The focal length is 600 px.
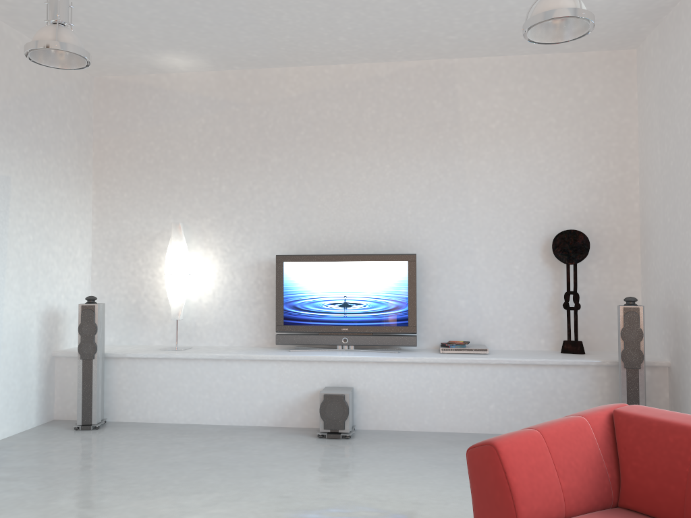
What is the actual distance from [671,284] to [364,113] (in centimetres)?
318

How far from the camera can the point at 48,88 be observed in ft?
18.5

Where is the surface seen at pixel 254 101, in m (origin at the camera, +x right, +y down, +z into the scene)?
(-0.94, -1.62, 6.16)

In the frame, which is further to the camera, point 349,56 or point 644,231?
point 349,56

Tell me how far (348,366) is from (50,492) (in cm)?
250

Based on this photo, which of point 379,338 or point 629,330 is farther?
point 379,338

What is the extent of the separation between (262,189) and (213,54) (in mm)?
1377

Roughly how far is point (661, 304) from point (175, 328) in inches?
181

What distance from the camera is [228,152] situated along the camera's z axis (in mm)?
6175

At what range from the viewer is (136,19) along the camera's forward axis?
499 cm

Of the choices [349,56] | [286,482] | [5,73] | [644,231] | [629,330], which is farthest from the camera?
[349,56]

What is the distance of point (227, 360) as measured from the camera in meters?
5.48

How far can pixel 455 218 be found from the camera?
19.2ft

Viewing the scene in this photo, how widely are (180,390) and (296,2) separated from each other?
353 centimetres

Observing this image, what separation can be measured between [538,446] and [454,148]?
3.90 metres

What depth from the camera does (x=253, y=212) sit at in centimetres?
612

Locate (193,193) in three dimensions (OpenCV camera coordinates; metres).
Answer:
(-1.58, -0.68, 6.21)

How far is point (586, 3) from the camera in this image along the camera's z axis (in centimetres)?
472

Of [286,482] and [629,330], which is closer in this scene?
[286,482]

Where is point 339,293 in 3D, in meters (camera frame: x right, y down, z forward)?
(-0.06, 0.33, 5.72)

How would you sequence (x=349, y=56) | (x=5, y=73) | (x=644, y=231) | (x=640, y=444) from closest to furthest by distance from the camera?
(x=640, y=444)
(x=5, y=73)
(x=644, y=231)
(x=349, y=56)

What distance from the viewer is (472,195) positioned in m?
5.82

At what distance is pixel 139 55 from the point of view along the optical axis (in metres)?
5.80
